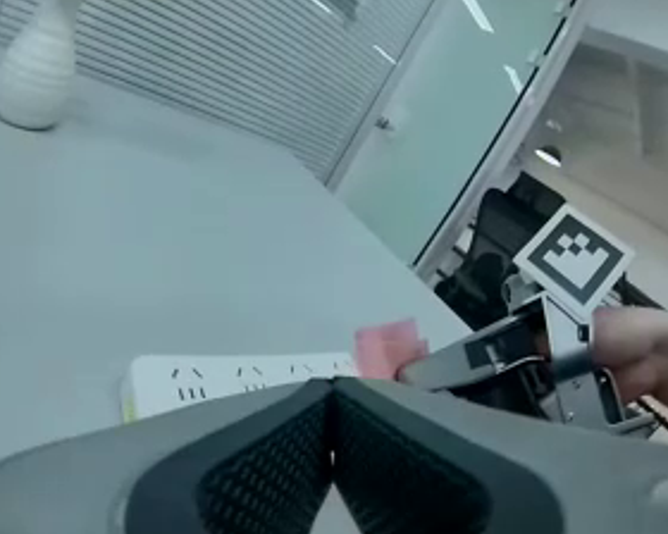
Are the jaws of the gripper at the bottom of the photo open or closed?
Closed at the tips
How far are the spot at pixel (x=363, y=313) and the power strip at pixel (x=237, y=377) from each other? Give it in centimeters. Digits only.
25.0
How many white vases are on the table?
One
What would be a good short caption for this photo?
Two grippers at work over an office table
